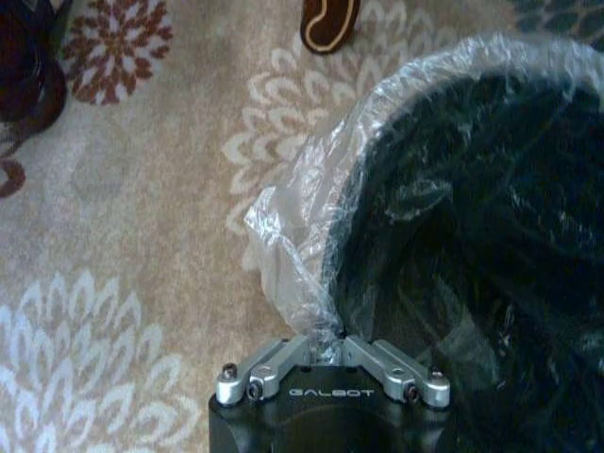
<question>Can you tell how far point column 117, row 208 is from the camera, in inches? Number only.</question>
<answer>19.6</answer>
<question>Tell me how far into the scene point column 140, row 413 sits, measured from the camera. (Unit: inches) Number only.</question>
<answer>16.4</answer>
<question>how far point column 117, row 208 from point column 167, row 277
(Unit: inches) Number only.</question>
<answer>5.2</answer>
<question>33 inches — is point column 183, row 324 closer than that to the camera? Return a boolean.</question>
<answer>True</answer>
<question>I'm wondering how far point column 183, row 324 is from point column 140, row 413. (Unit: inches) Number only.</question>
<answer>4.1</answer>
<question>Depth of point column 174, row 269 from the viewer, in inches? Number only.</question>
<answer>18.1</answer>
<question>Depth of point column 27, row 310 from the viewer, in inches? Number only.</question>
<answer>18.6</answer>
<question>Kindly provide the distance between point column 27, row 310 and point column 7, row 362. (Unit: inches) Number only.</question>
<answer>2.4</answer>
